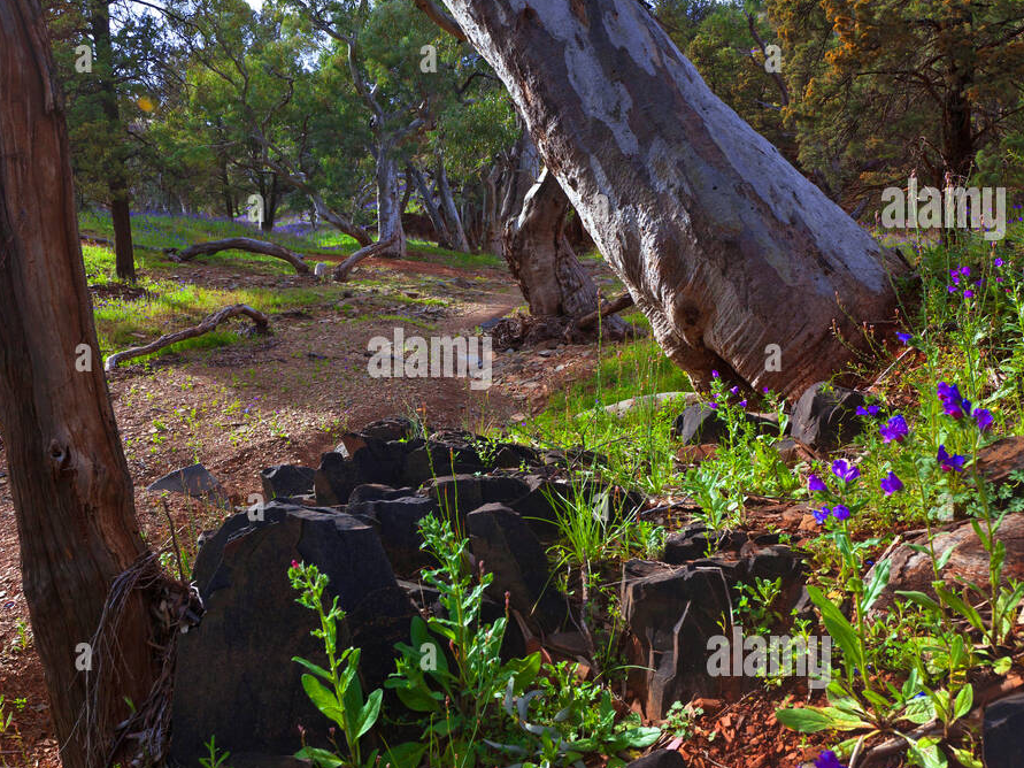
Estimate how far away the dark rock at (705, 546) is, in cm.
268.4
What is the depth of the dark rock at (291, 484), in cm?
452.7
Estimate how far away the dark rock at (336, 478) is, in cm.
417.2
